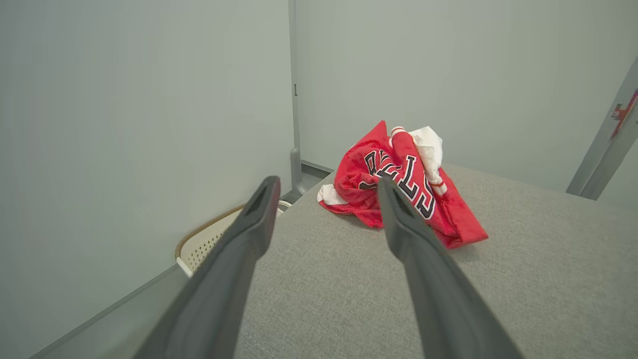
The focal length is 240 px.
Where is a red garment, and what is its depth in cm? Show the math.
Position in the image: (375, 158)
Edges: (342, 158), (482, 228)
Apparent size = √((482 - 342)² + (228 - 158)²) = 157 px
Actual size ≈ 21.6 cm
Depth = focal length × actual size / apparent size = 240 × 21.6 / 157 = 33.0 cm
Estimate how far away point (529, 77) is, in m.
0.597
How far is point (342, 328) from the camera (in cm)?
23.3
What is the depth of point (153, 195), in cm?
50.8
